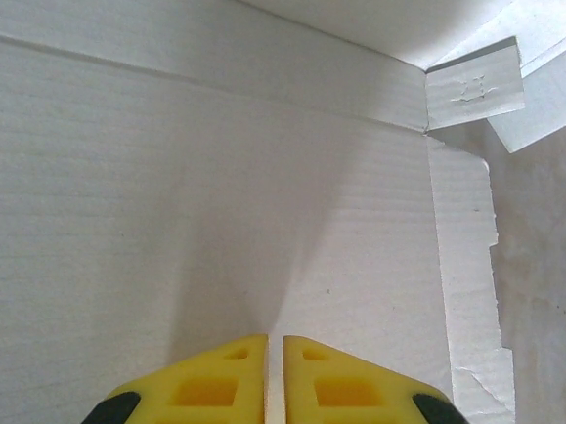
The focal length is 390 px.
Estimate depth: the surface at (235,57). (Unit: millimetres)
Approx. 109 millimetres
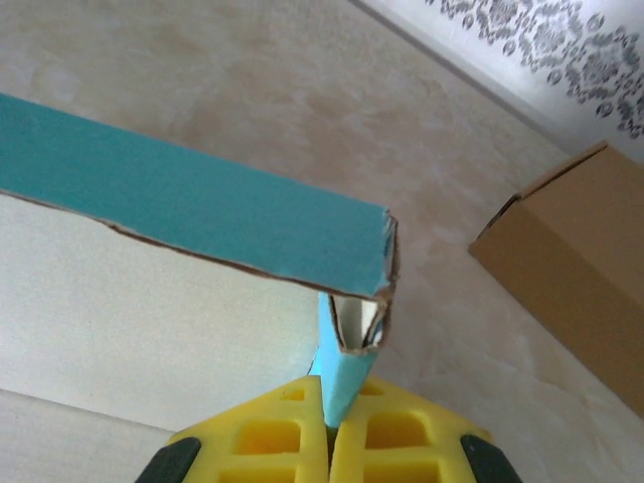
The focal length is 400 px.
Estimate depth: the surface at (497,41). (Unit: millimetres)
Approx. 439 millimetres
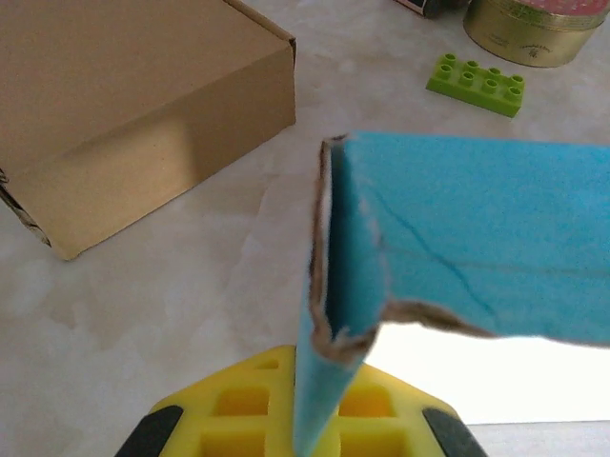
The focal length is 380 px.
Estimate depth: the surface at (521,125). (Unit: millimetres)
Approx. 252 millimetres
